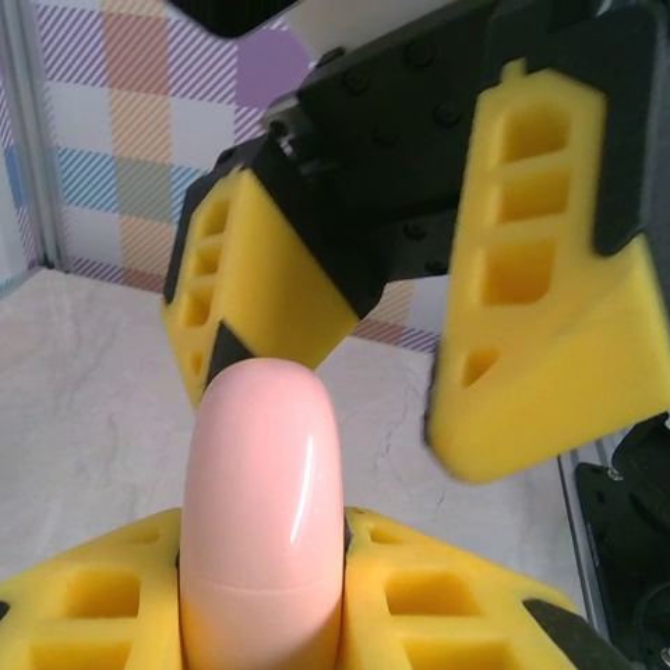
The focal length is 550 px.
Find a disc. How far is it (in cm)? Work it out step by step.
Pixel: (261, 503)
Endpoints: (182, 514), (344, 514)
Apparent size = 344 - 182 = 162 px
True size ≈ 1.9 cm
Depth = focal length · true size / apparent size = 550 · 1.9 / 162 = 6.5 cm
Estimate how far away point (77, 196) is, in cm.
82.1
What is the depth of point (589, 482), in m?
0.535
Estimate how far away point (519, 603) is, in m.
0.060
